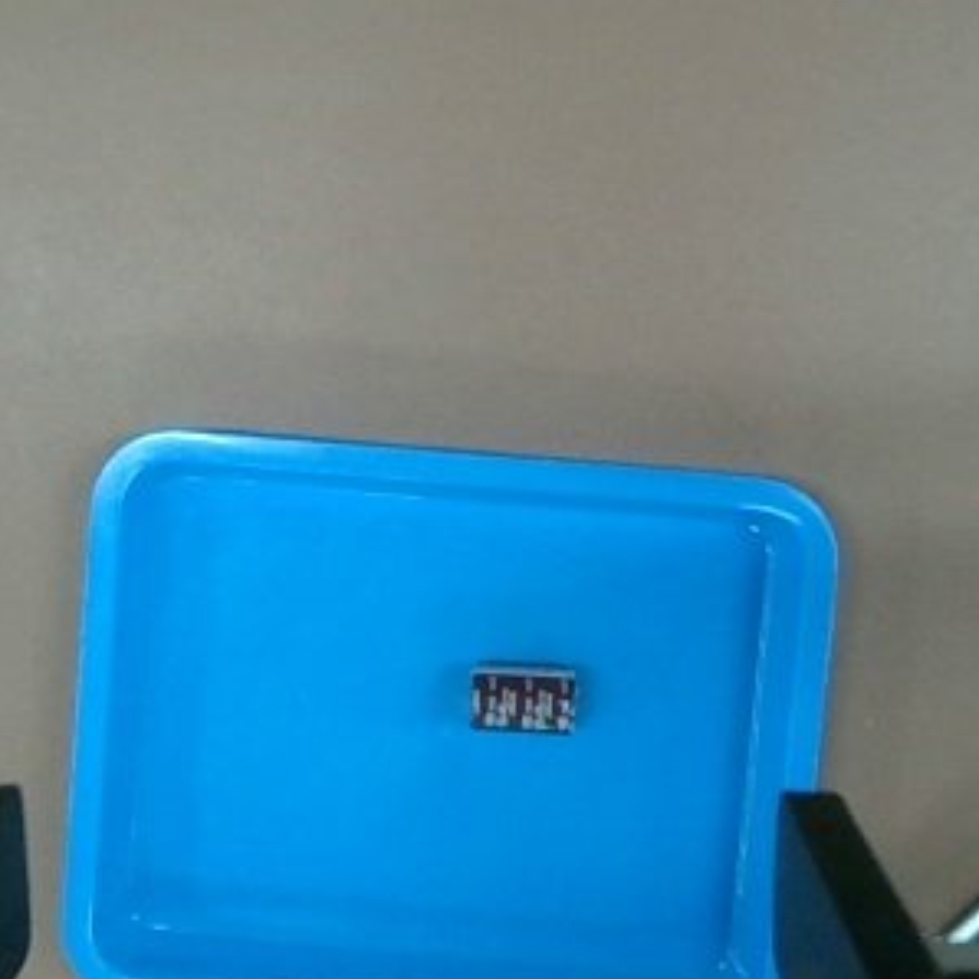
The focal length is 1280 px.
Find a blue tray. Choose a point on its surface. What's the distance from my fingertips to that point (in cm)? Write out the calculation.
Where the fingertips would meet: at (400, 863), depth ≈ 16.4 cm
Blue tray: at (307, 845), depth ≈ 59.9 cm
Ahead = object depth − fingertip depth = 59.9 − 16.4 = 43.5 cm
Right of the fingertips ≈ -7.1 cm
Down from the fingertips ≈ 15.6 cm
Straight-line distance = √(ahead² + right² + down²) = √(43.5² + (-7.1)² + 15.6²) = 46.8 cm
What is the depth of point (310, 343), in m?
0.59
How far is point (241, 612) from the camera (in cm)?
59.5
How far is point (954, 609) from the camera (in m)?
0.60
